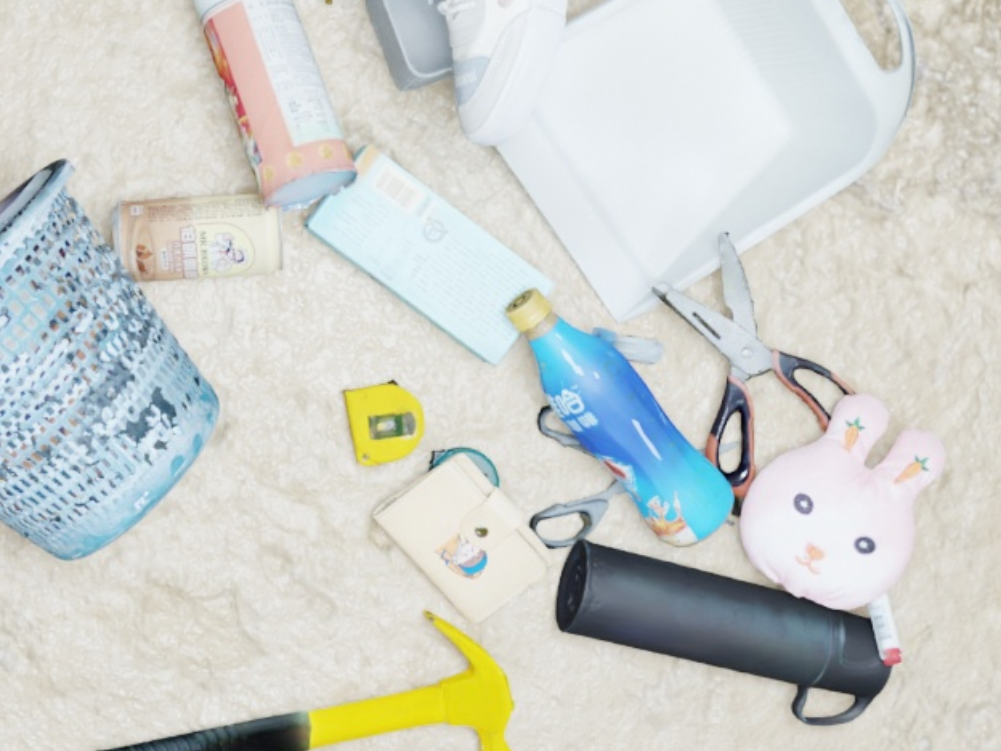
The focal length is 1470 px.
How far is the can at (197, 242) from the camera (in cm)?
103.9
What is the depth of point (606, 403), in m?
1.018
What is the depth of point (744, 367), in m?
1.087
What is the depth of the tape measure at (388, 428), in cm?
106.9
